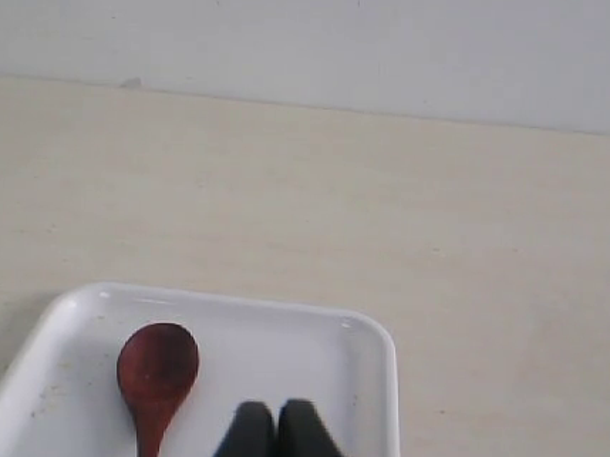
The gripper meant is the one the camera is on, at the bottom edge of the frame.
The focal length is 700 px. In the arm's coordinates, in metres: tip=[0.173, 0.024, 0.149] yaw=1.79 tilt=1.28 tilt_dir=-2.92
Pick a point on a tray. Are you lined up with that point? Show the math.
Tray: pixel (300, 362)
Where the gripper would land, going straight down: below the picture
Gap right in the picture ≈ 0.014 m
Gap up in the picture ≈ 0.198 m
Picture right, in the arm's axes = (cos(yaw), sin(yaw)) = (cos(1.79), sin(1.79)) = (-0.217, 0.976)
Picture up, in the arm's axes = (-sin(yaw), cos(yaw)) = (-0.976, -0.217)
Move = gap right * picture right + gap up * picture up = 0.014 * (-0.217, 0.976) + 0.198 * (-0.976, -0.217) = (-0.196, -0.029) m
Target = tip + move = (0.173, 0.024) + (-0.196, -0.029) = (-0.023, -0.005) m
Length of the move = sqrt((-0.196)^2 + (-0.029)^2) = 0.198 m
Lined up (within 0.02 m)? 0.198 >= 0.02, so no
